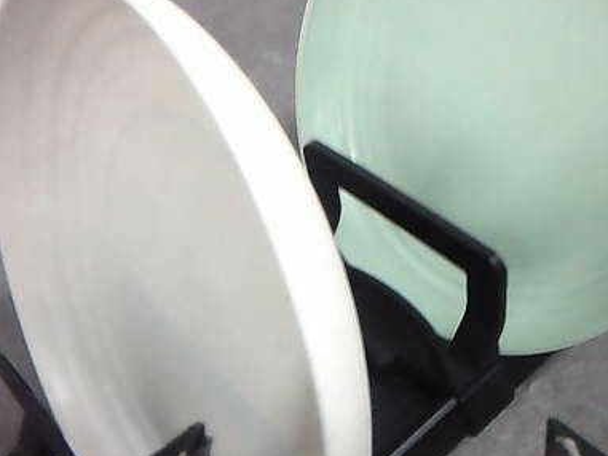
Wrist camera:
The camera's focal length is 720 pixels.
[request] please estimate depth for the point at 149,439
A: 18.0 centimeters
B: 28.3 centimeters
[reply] B
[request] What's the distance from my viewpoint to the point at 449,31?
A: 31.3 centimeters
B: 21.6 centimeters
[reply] A
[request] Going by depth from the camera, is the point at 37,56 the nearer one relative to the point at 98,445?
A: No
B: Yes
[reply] B
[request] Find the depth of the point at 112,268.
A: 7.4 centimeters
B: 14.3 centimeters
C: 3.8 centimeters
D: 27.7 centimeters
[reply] D
